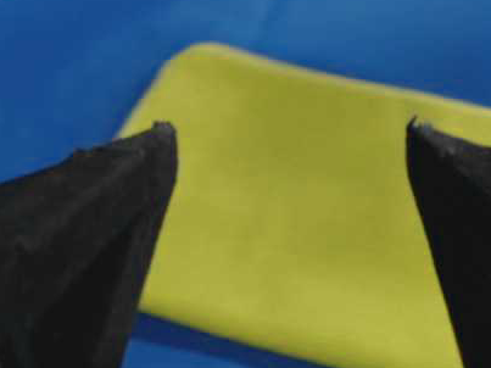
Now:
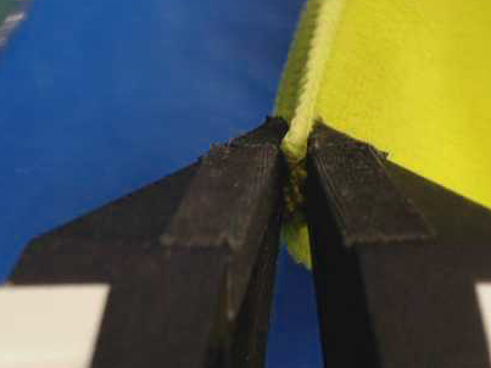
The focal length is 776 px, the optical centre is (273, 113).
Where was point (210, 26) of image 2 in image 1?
[6, 134]
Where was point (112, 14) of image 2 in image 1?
out of view
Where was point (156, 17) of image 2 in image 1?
out of view
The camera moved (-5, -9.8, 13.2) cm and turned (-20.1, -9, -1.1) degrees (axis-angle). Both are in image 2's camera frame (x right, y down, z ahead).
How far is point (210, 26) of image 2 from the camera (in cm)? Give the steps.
Same point in image 1: (6, 134)
Lens distortion: small
With the camera's turn undone = (6, 134) rotated by (20.1, 9, 1.1) degrees = (129, -147)
Shift in y = -147 - 26 = -173 px
Pixels from centre = -147 - 113 = -260 px
Depth = (focal length × move down - pixels from centre × move ahead) / shift = (776 × (-9.8) - (-260) × 13.2) / (-173) = (-7604.8 - (-3432)) / (-173) = -4172.8 / (-173) = 24.1 cm
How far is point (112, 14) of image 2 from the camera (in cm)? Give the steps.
Same point in image 1: out of view, so can't triangulate
Estimated depth ≈ 24.5 cm
